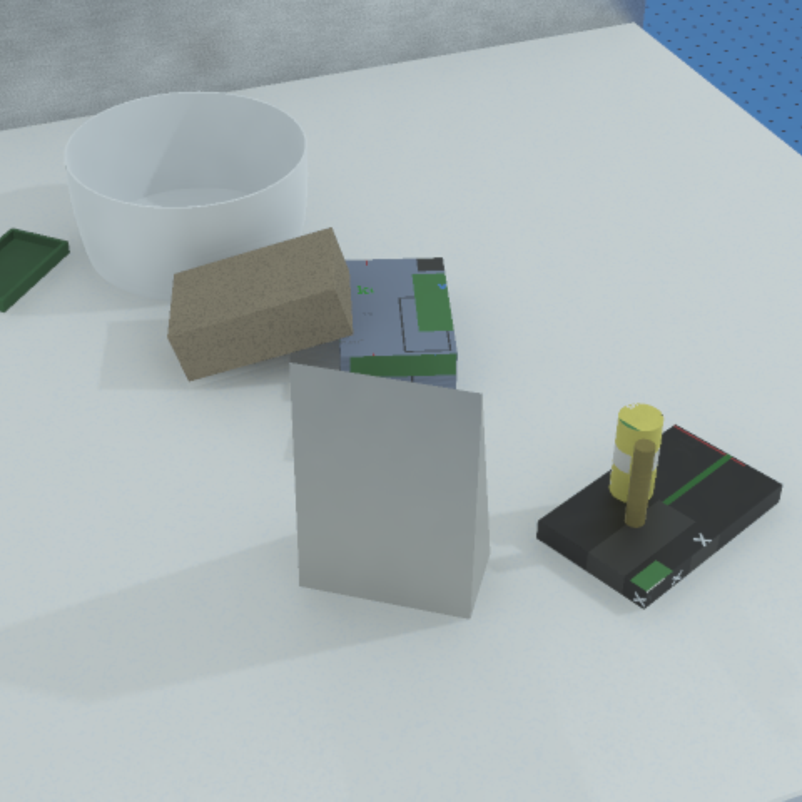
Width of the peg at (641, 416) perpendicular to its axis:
30 millimetres
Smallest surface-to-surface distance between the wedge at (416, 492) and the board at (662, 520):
35 millimetres
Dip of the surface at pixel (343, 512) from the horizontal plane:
90 degrees
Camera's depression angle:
38 degrees
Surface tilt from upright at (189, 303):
73 degrees
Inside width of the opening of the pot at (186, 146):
197 millimetres
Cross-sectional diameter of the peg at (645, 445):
13 millimetres
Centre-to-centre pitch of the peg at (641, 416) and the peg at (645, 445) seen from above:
32 millimetres
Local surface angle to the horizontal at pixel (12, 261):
0 degrees
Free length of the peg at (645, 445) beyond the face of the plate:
64 millimetres
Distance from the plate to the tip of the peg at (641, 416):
62 millimetres
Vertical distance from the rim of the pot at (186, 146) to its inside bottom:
91 millimetres
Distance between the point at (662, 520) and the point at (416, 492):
195 millimetres
